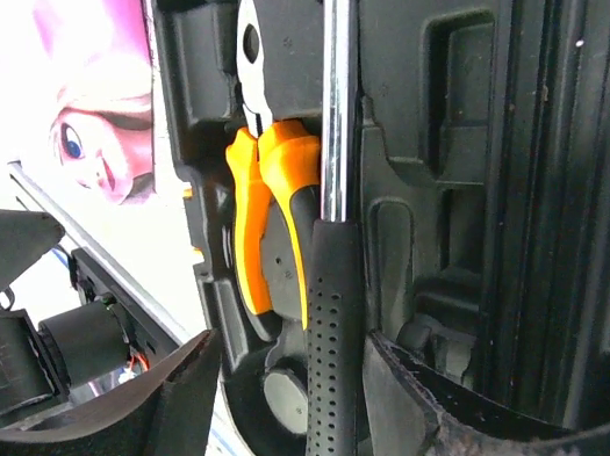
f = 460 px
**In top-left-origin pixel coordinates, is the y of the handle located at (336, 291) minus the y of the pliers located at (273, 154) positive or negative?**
positive

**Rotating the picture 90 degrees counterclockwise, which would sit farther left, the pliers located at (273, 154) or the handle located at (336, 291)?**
the pliers

